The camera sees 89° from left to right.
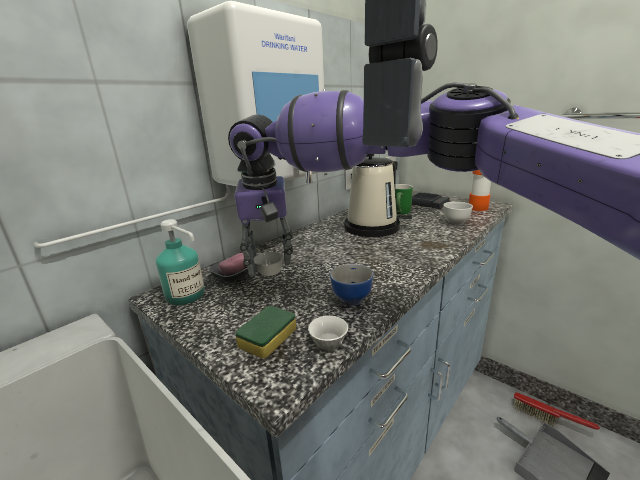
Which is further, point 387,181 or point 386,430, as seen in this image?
point 387,181

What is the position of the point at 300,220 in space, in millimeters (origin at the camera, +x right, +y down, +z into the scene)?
(-66, -66, 1112)

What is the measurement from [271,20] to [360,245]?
1.917ft

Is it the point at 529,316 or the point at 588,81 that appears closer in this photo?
the point at 588,81

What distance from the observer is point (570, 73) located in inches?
41.36

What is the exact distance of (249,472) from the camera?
575 mm

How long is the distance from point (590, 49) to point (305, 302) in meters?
1.162

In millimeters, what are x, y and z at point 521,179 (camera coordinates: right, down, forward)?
(212, -64, 344)

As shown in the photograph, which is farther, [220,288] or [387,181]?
[387,181]

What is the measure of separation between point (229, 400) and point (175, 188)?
1.599 feet

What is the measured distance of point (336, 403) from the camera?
1.886ft

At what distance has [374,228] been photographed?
1001 millimetres

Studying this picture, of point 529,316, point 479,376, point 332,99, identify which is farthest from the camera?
point 479,376

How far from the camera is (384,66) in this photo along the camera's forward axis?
0.393ft

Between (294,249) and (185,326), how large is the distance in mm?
393

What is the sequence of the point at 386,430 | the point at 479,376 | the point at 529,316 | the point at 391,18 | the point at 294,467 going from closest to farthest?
the point at 391,18
the point at 294,467
the point at 386,430
the point at 529,316
the point at 479,376

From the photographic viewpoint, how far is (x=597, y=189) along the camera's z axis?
0.900ft

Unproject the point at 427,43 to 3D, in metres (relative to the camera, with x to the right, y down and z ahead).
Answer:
(0.038, -0.069, 0.115)

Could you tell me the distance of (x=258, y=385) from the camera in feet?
1.589

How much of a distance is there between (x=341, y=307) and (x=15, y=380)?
0.551 m

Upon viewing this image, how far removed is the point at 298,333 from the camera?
1.942ft

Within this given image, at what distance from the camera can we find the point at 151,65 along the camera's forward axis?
67.4 cm

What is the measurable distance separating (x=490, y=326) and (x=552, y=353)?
0.243 m
